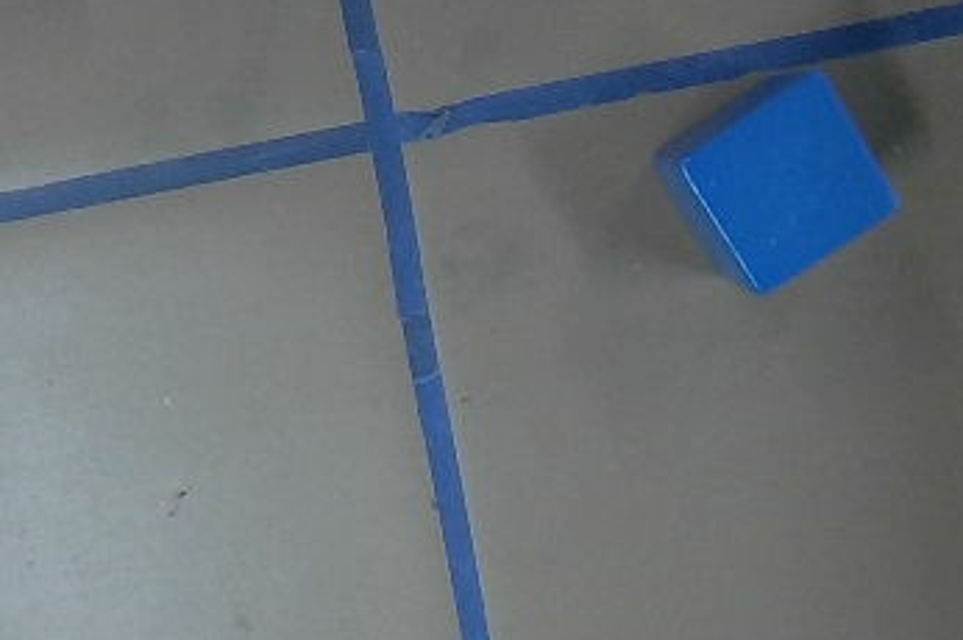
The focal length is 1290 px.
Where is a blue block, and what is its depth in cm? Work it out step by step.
Pixel: (775, 182)
Opposite edges: (697, 231), (858, 131)
Apparent size = sqrt((858 - 697)^2 + (231 - 131)^2) = 190 px
Physical size ≈ 5.4 cm
Depth = focal length * physical size / apparent size = 1290 * 5.4 / 190 = 36.7 cm
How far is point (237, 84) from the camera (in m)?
0.428
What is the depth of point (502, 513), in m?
0.461
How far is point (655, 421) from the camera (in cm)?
45.2
